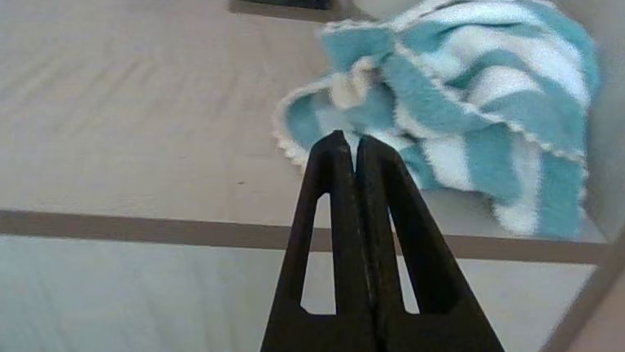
- range to the surface at column 261, row 271: 33 cm
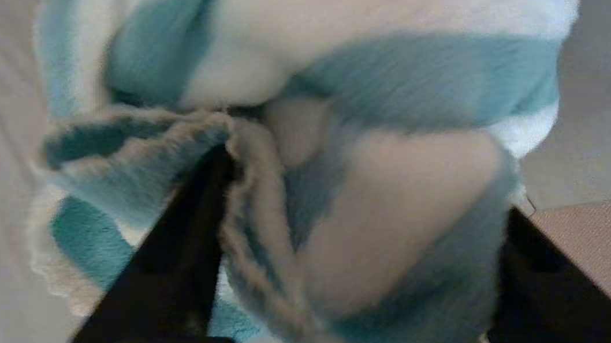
- range to the surface at column 40, row 275: 18 cm
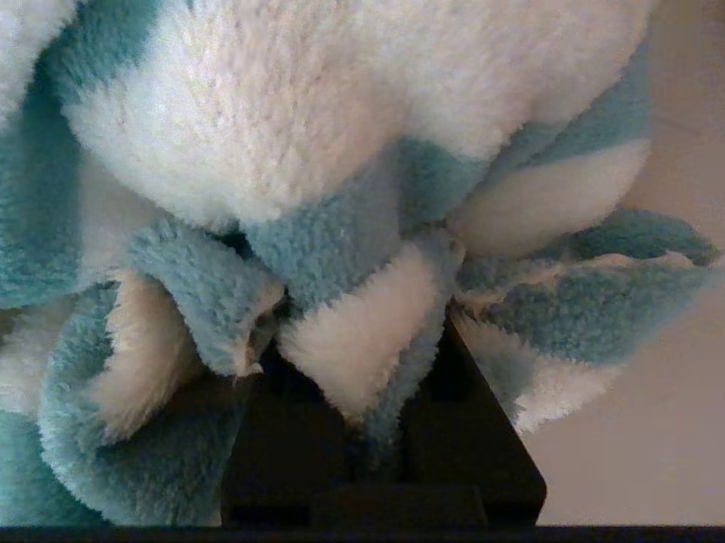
- range to the surface at column 712, row 65: 15 cm
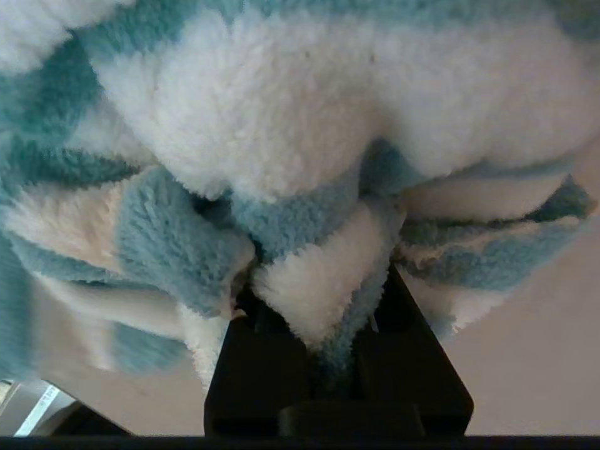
- range to the surface at column 284, row 277: 8 cm
